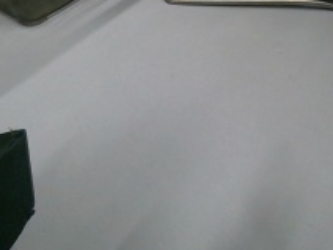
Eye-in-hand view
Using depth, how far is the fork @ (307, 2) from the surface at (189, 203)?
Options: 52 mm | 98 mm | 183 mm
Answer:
183 mm
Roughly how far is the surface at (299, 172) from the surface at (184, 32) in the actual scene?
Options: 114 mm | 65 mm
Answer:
114 mm
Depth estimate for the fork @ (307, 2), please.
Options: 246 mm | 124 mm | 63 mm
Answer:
246 mm
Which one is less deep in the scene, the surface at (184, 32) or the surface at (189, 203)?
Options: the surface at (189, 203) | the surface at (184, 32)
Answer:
the surface at (189, 203)
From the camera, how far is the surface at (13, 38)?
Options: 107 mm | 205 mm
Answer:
205 mm
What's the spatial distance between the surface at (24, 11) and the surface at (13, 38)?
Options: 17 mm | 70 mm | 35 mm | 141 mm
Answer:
17 mm
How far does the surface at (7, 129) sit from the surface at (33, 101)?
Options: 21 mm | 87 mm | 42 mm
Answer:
21 mm
